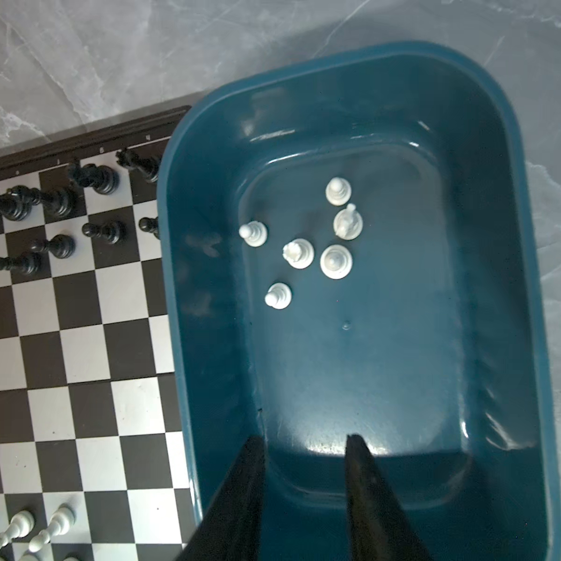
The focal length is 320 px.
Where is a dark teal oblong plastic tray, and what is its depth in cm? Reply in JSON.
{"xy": [403, 353], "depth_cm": 19.7}
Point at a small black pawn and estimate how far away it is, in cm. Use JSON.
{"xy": [110, 232], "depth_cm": 20.4}
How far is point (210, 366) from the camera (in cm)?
17.7
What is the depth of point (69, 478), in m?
0.225
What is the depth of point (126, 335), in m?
0.213
